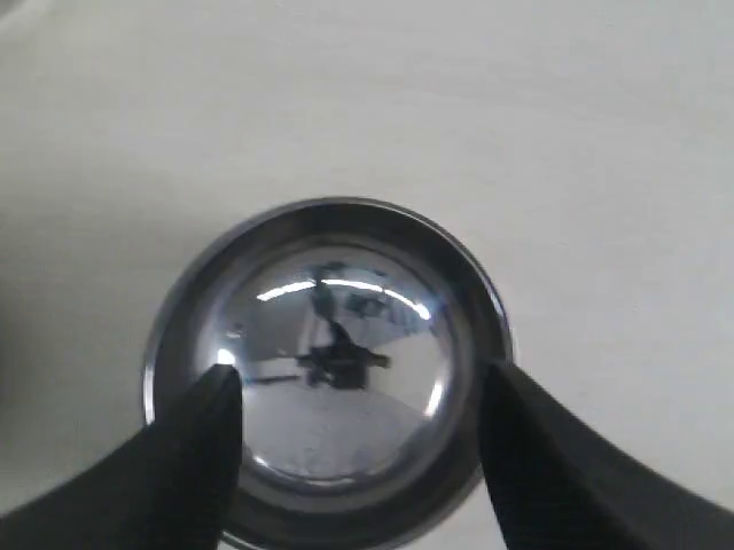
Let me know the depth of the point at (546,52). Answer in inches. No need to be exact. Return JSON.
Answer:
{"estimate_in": 12}
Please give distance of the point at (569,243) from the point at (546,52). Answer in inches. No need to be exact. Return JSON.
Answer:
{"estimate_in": 4}
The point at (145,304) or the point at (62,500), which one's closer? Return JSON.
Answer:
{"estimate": "point at (62,500)"}
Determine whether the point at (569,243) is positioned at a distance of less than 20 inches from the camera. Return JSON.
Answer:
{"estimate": true}
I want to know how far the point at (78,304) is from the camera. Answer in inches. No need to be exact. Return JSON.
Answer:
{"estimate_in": 10}
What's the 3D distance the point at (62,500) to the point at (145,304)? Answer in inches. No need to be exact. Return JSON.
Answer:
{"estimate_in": 8}
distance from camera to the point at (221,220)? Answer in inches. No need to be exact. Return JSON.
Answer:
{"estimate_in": 11}
